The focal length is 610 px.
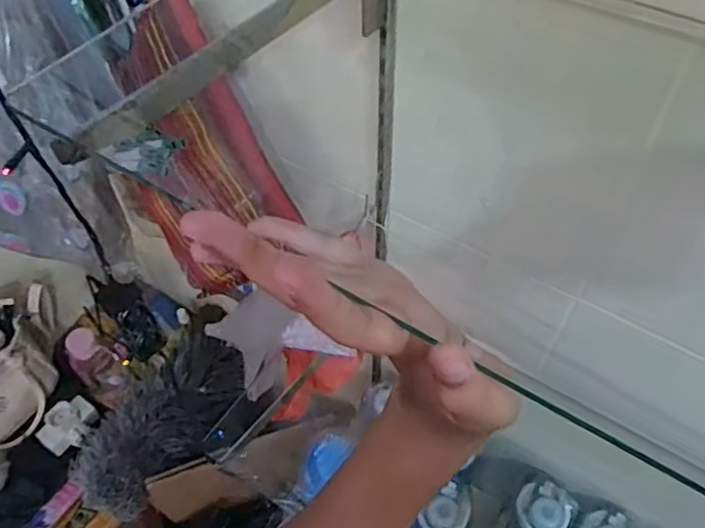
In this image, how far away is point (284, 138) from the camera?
621 mm

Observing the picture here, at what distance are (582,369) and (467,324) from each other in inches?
4.83

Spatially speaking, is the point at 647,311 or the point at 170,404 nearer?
the point at 647,311

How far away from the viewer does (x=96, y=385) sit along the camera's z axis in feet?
3.218

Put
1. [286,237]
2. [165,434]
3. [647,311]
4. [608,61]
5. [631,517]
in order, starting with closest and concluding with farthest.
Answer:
[286,237] < [608,61] < [647,311] < [631,517] < [165,434]

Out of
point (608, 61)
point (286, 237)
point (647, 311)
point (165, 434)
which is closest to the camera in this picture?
point (286, 237)

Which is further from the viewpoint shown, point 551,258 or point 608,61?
point 551,258

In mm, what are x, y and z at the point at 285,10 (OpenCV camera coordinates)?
(-39, -146, 355)

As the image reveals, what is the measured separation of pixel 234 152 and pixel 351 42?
0.162 meters

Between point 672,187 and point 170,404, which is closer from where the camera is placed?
point 672,187

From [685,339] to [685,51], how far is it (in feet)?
0.847

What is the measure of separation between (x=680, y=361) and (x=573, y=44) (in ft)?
1.019

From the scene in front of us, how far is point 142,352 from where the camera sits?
1.107 metres

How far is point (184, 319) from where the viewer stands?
1.112 m

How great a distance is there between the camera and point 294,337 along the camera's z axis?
67.0 centimetres

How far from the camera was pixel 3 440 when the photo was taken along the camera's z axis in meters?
1.006

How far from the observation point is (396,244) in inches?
25.09

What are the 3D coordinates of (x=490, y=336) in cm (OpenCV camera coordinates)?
(14.7, 7.7, 65.8)

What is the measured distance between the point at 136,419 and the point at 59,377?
197 millimetres

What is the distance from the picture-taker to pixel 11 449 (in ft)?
3.311

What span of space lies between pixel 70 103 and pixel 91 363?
542 millimetres

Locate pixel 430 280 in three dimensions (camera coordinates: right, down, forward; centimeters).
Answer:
(8.4, 1.8, 65.7)

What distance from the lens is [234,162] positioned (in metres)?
0.577
